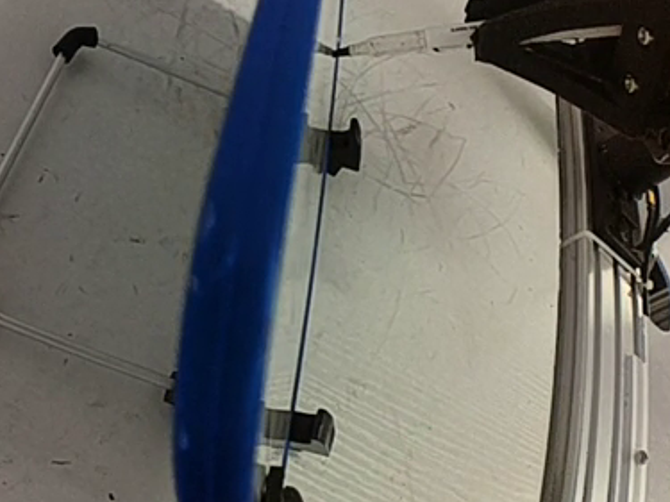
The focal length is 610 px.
In this image, which is closer: the spot at pixel (x=508, y=460) or the spot at pixel (x=465, y=175)?
Answer: spot at pixel (x=508, y=460)
In this image, which is closer: the spot at pixel (x=86, y=349) or the spot at pixel (x=622, y=420)?
Answer: spot at pixel (x=86, y=349)
In this image, which is closer: the spot at pixel (x=474, y=145) or the spot at pixel (x=233, y=413)?
Answer: spot at pixel (x=233, y=413)
From this vantage point, how far off is the spot at pixel (x=547, y=233)? Report lengths in cm. Digits only.
Answer: 46.7
Based on this photo, what's the distance between the spot at pixel (x=465, y=175) and the spot at pixel (x=508, y=460)? Report lengths in cm. Digits only.
Answer: 19.8
Let me check the distance from the spot at pixel (x=86, y=349) to the spot at pixel (x=233, y=413). Report lengths in cm. Digits only.
Answer: 19.0
